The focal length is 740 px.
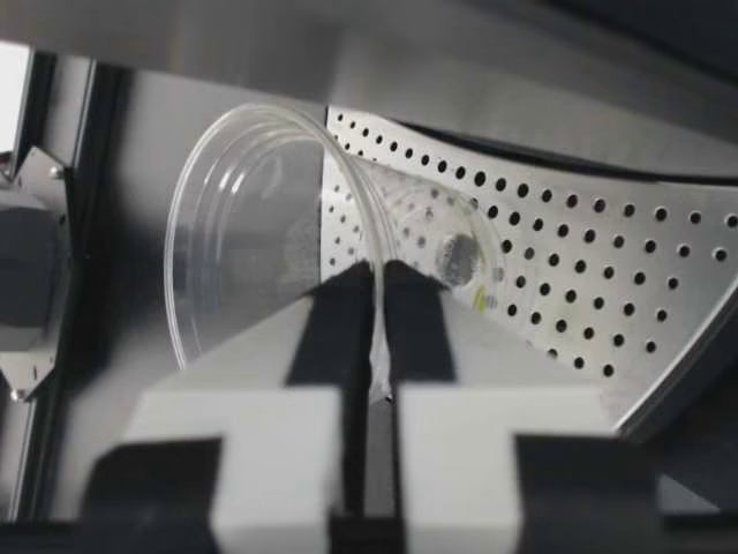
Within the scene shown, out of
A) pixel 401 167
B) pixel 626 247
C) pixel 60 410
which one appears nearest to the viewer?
pixel 626 247

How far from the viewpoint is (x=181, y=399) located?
2.80 inches

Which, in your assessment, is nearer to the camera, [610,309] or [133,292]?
[610,309]

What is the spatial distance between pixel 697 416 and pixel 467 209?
3.43 inches

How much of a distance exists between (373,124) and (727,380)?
0.15 m

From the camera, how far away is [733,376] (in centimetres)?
19.8

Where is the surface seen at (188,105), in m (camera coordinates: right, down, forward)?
(-0.109, -0.112, 0.451)

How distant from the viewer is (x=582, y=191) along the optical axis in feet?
0.67

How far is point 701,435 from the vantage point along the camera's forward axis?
8.01 inches

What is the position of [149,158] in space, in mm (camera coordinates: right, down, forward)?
(-144, -85, 487)

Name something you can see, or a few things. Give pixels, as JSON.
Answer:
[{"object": "cup", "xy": [255, 219]}]

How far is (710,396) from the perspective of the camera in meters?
0.20

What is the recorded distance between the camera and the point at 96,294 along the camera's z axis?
541mm

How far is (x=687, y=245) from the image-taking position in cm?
18.1

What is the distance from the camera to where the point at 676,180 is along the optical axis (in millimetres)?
183

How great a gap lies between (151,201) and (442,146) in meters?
0.29

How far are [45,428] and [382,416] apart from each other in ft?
1.35

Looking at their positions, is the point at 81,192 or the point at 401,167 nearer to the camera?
the point at 401,167
